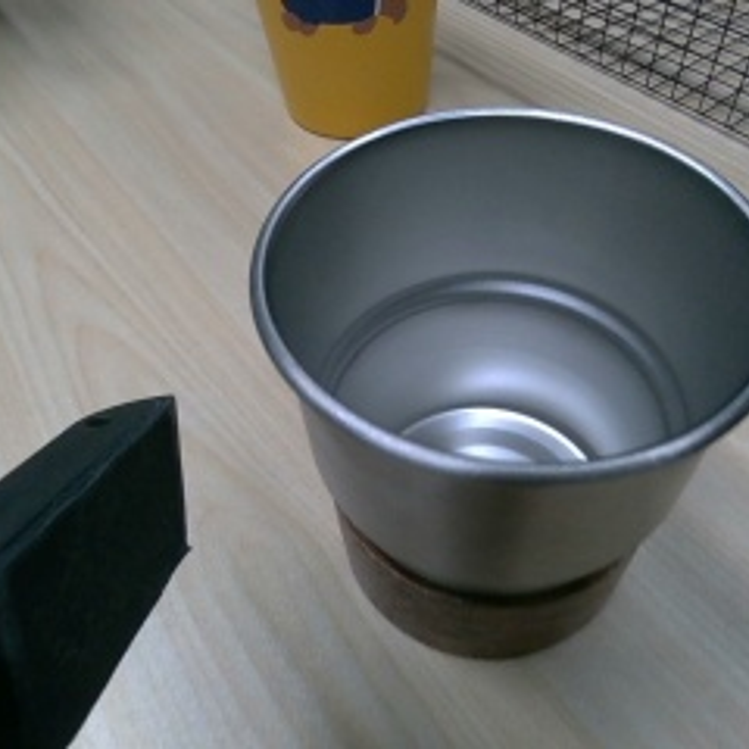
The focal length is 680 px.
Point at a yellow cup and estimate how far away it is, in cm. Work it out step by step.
Pixel: (351, 45)
Opposite edges: (279, 68), (429, 68)
Apparent size = 429 − 279 = 150 px
Physical size ≈ 5.6 cm
Distance from the camera = focal length × physical size ÷ apparent size = 680 × 5.6 ÷ 150 = 25.4 cm
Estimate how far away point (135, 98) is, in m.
0.289
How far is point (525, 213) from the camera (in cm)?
13.6
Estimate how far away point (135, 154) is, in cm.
26.3
